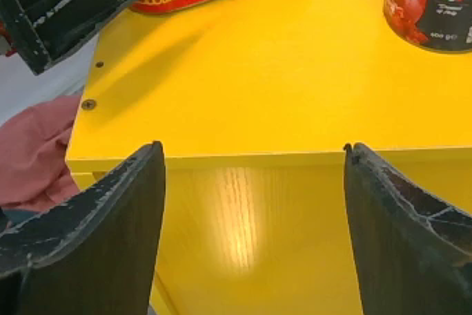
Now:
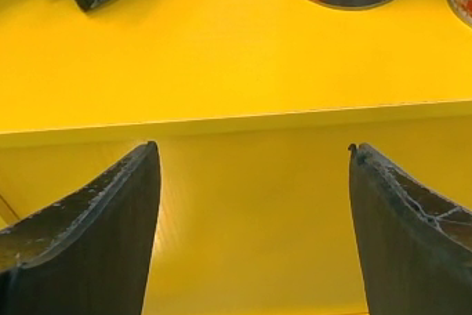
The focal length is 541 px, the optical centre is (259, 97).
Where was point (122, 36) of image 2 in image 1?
[241, 72]
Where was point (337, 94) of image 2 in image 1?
[441, 133]
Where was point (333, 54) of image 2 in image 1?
[435, 95]
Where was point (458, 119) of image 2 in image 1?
out of view
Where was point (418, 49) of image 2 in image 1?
out of view
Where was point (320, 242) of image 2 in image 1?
hidden
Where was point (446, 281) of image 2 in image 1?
on the gripper
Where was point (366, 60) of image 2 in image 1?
[466, 102]
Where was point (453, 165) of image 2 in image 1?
out of view
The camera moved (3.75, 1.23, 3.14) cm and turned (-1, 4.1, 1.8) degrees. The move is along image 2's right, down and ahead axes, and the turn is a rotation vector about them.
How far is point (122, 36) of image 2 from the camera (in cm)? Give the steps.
In image 1: (241, 72)
Lens distortion: small
Without the rotation = (241, 72) rotated by (1, -4.1, -1.8) degrees = (201, 64)
Shift in x = 201 - 122 = 79 px
Pixels from centre = 201 - 259 = -58 px
Depth = (focal length * move right - pixels from centre * move ahead) / shift = (541 * 3.75 - (-58) * 3.14) / 79 = (2028.75 - (-182.12)) / 79 = 2210.87 / 79 = 28.0 cm
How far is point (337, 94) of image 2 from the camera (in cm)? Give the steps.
In image 1: (441, 133)
Lens distortion: small
Without the rotation = (441, 133) rotated by (1, -4.1, -1.8) degrees = (400, 118)
Shift in x = 400 - 337 = 63 px
Pixels from centre = 400 - 259 = 141 px
Depth = (focal length * move right - pixels from centre * move ahead) / shift = (541 * 3.75 - 141 * 3.14) / 63 = (2028.75 - 442.74) / 63 = 1586.01 / 63 = 25.2 cm
